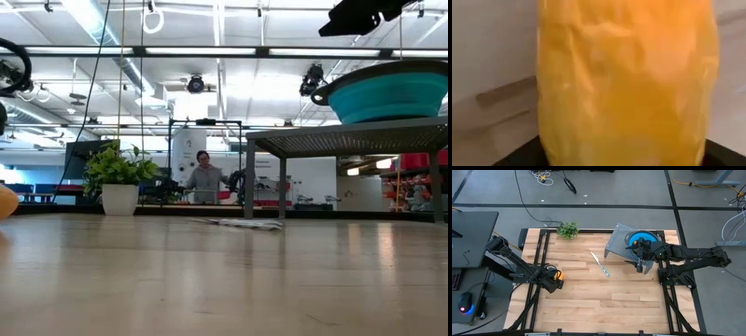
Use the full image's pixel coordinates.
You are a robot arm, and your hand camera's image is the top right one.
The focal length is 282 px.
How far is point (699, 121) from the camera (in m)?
0.073
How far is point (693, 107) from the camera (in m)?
0.070
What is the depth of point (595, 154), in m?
0.069
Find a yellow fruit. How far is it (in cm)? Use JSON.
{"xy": [623, 88], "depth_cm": 6.6}
